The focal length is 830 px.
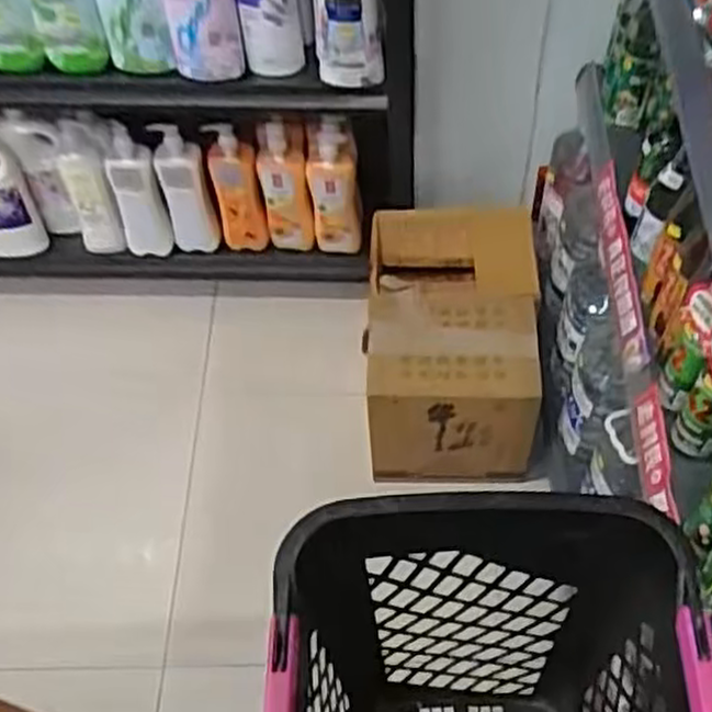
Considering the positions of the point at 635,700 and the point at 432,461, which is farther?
the point at 432,461

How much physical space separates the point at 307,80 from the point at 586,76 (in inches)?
17.77

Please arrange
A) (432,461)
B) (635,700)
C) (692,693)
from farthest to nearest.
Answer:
(432,461), (635,700), (692,693)

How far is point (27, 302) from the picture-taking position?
6.091 feet

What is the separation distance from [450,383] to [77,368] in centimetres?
95.3

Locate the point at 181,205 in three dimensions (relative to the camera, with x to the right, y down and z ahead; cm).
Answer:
(-30.5, -24.9, 166.4)

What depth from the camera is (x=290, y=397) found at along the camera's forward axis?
1.81 meters

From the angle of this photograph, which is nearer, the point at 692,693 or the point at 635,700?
the point at 692,693

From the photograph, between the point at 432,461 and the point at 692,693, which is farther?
the point at 432,461

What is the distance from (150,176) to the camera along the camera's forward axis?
5.340 ft

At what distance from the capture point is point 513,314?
141.9 cm

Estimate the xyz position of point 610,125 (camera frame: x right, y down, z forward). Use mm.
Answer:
(418, -355, 1413)

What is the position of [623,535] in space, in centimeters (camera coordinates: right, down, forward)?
(24.9, 16.7, 73.1)

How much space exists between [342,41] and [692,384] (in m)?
0.79

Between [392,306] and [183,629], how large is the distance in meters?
0.68

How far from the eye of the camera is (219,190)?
164.0cm

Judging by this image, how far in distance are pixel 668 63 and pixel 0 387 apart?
152.1cm

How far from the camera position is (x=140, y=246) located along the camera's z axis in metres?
1.73

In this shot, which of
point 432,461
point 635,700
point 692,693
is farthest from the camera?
point 432,461

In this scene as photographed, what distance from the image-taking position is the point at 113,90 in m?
1.49

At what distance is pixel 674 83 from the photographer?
123.7 centimetres

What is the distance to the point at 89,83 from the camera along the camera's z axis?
148.7cm

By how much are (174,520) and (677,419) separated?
141.4 cm
